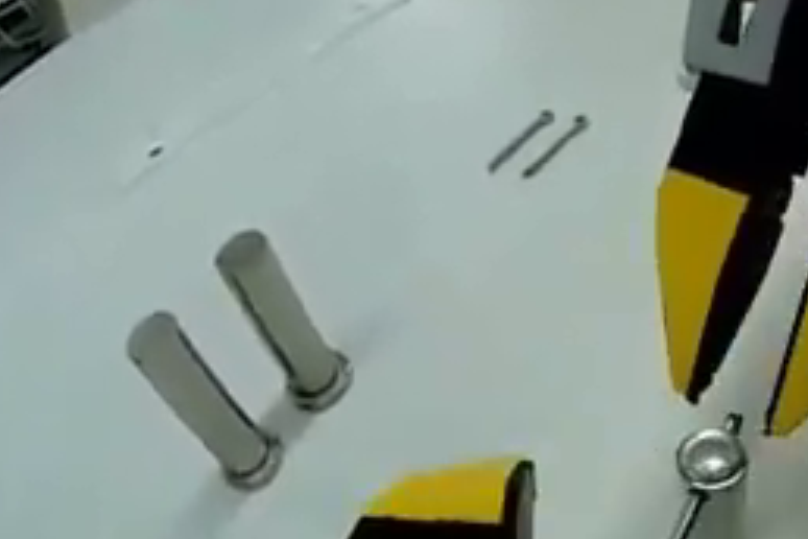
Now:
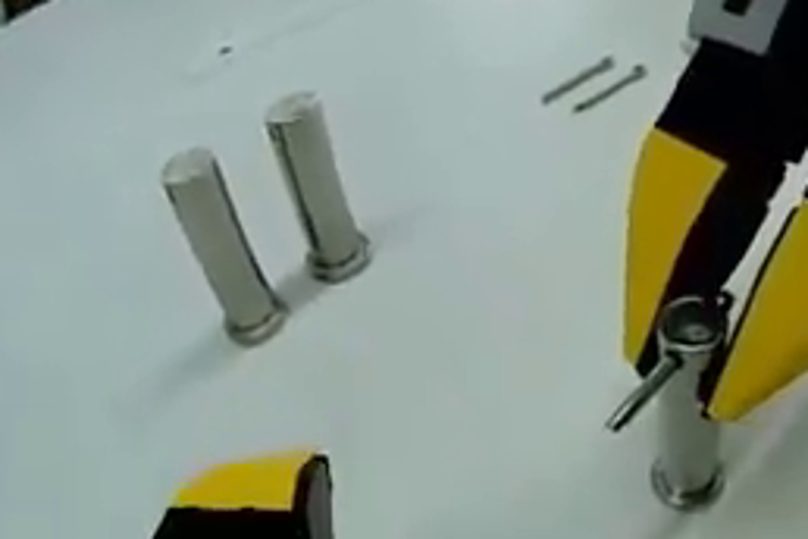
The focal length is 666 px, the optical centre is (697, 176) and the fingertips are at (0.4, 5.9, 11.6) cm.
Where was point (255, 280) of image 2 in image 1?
[239, 423]
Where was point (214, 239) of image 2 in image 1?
[189, 391]
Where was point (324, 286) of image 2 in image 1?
[311, 416]
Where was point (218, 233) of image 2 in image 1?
[191, 385]
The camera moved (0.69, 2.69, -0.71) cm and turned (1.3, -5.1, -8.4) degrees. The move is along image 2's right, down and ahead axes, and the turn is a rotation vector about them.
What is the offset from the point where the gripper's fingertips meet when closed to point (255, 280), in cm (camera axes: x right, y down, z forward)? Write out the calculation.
In image 1: (239, 423)
Lens distortion: too large to triangulate
Estimated depth ≈ 18.0 cm
Right of the camera ≈ -14.4 cm
Down from the camera ≈ 3.4 cm
Offset = (right, down, depth) − fingertips = (-14.4, 3.4, 18.0) − (0.4, 5.9, 11.6) = (-14.8, -2.5, 6.4) cm
Between the fingers? no
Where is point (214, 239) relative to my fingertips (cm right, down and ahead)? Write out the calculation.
In image 1: (189, 391)
Lens distortion: too large to triangulate
Estimated depth ≈ 16.3 cm
Right of the camera ≈ -14.7 cm
Down from the camera ≈ 1.9 cm
Offset = (right, down, depth) − fingertips = (-14.7, 1.9, 16.3) − (0.4, 5.9, 11.6) = (-15.1, -4.0, 4.7) cm
Between the fingers? no
